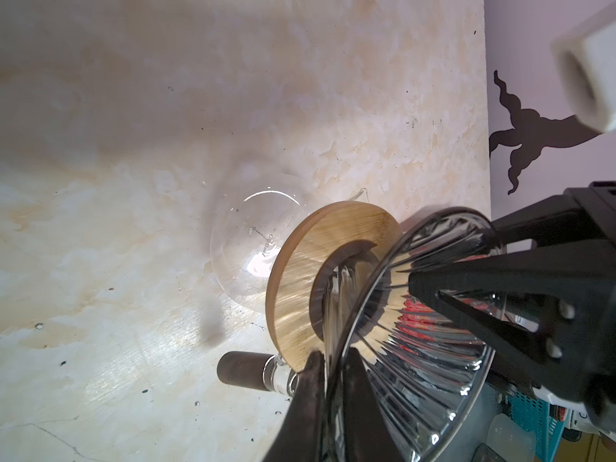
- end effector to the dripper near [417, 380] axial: 3 centimeters.
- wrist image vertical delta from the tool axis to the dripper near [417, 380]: Down 5 centimeters.
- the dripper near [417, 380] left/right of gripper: Right.
